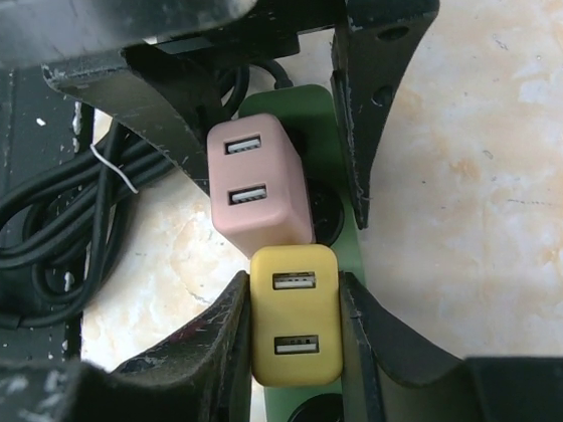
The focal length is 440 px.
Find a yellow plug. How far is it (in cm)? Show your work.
Position in the image: (295, 281)
Endpoints: (292, 245), (298, 385)
Size in pixels = √((298 − 292)² + (385 − 245)²) = 140 px
True size ≈ 3.9 cm
Distance = focal length × true size ÷ size in pixels = 440 × 3.9 ÷ 140 = 12.3 cm
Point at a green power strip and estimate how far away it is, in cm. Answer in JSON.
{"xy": [301, 106], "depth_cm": 19.8}
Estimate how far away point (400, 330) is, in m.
0.089
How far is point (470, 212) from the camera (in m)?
0.226
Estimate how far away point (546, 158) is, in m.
0.225
